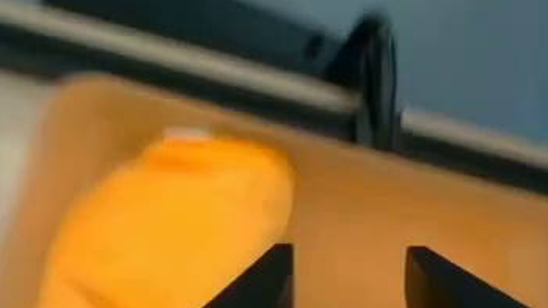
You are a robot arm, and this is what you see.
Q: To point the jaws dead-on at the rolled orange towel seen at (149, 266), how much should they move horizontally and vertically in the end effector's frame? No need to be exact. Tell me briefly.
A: It's 9 cm left and 6 cm down.
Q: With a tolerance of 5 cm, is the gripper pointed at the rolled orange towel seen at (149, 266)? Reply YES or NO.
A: NO.
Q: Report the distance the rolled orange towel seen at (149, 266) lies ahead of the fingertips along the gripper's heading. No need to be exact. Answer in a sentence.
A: Only counting the approach direction, the rolled orange towel seen at (149, 266) is forward of the fingertip plane by 11 cm.
